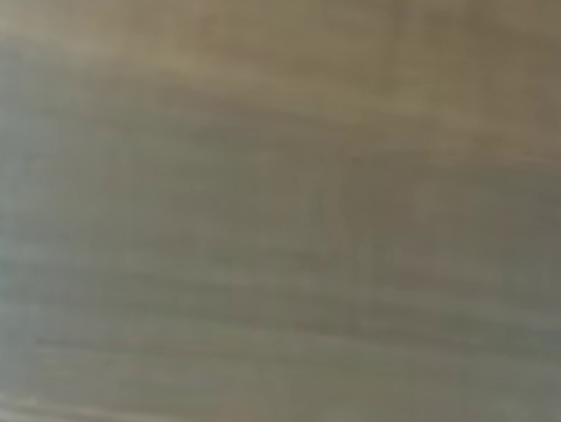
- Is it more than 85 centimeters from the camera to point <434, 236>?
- no
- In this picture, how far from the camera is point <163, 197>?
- About 34.2 centimeters.
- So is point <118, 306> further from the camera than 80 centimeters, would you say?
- no
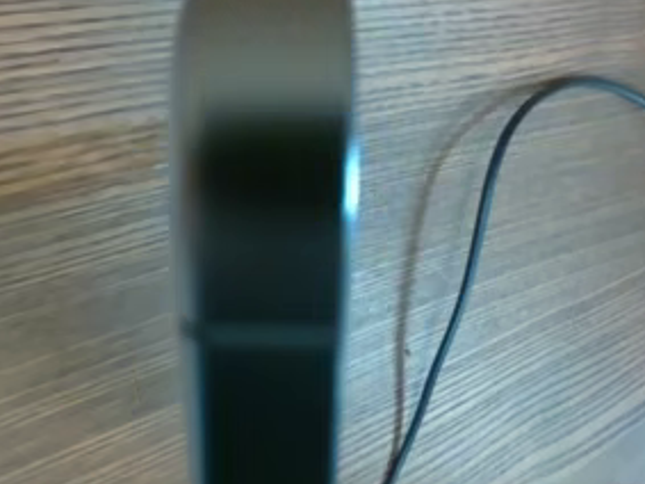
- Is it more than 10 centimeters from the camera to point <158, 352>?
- yes
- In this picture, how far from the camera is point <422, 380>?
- About 32.2 centimeters.
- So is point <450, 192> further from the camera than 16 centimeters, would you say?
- yes
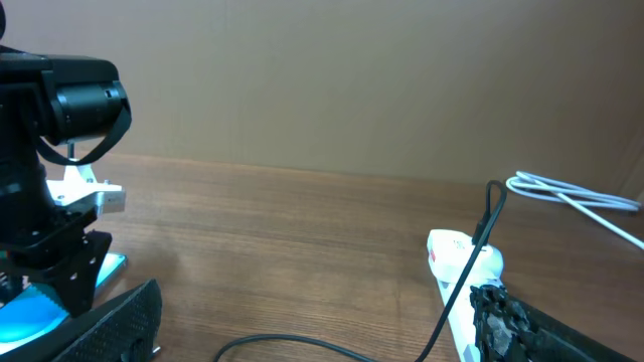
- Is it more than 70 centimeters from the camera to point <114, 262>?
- no
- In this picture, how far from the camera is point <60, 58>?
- About 24.1 centimeters.
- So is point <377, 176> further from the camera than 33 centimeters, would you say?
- yes
